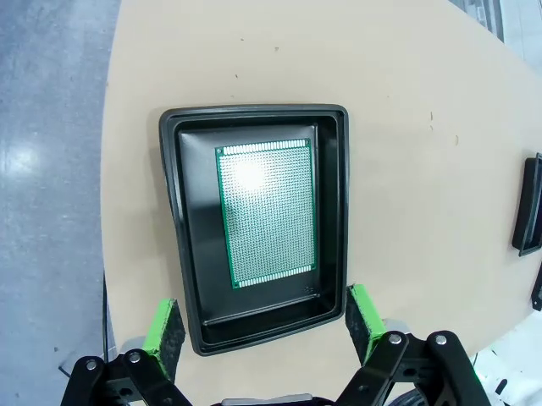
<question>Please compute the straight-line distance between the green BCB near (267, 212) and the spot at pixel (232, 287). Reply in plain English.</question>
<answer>That's roughly 7.0 cm.</answer>
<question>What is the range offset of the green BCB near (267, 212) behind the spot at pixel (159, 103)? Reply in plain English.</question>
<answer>Around 4.7 cm deeper.</answer>
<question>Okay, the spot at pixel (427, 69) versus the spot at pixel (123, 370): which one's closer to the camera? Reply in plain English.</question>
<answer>The spot at pixel (123, 370) is nearer the lens.</answer>
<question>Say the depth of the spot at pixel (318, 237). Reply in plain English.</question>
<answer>Estimated at 27.1 cm.</answer>
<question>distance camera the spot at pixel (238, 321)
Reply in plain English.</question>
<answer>Its depth is about 25.4 cm.</answer>
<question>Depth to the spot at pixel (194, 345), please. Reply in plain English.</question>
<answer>It's 22.2 cm away.</answer>
